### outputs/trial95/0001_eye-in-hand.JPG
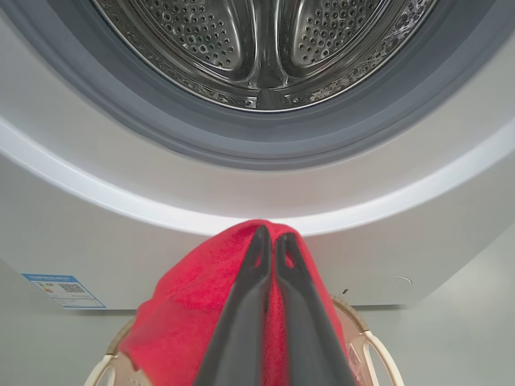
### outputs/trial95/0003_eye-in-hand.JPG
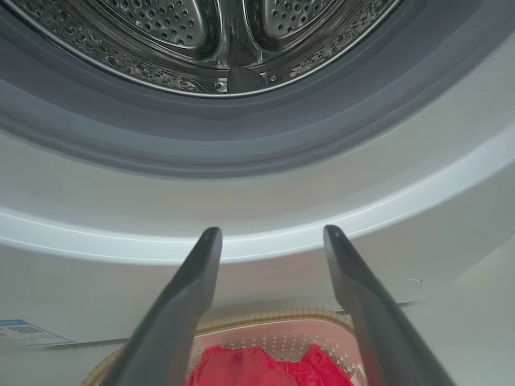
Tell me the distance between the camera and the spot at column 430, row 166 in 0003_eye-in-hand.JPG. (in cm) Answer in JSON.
{"estimate_cm": 17.8}
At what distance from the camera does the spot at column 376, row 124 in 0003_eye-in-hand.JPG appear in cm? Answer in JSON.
{"estimate_cm": 15.6}
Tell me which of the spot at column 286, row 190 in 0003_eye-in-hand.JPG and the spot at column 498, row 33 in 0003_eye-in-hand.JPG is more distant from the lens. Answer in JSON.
{"estimate": "spot at column 286, row 190 in 0003_eye-in-hand.JPG"}
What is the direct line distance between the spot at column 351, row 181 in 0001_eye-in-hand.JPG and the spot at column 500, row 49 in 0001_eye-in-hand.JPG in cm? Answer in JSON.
{"estimate_cm": 13.9}
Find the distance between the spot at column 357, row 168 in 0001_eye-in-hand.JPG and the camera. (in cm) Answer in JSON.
{"estimate_cm": 23.6}
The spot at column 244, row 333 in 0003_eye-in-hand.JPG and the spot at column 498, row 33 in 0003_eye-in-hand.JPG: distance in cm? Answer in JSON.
{"estimate_cm": 29.5}
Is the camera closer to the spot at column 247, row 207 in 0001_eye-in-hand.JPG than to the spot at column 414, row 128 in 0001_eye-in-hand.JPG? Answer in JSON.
{"estimate": false}
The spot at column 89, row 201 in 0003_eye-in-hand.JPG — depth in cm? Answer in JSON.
{"estimate_cm": 17.7}
